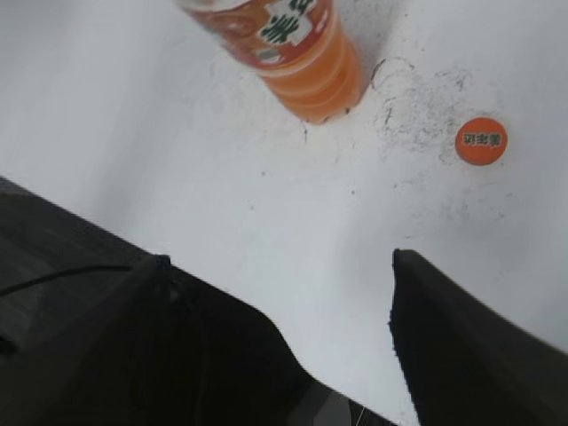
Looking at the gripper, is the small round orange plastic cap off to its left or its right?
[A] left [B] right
B
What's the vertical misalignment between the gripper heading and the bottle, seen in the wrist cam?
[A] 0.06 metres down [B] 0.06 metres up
B
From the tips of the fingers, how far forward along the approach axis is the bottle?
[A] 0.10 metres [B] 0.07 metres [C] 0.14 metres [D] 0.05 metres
A
